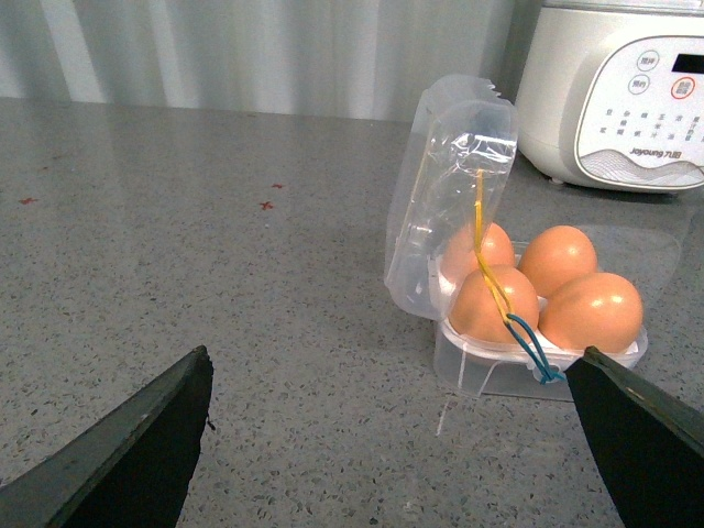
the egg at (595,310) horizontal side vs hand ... right
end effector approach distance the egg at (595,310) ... 87 millimeters
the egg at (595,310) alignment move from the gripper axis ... right 104 millimeters / down 47 millimeters
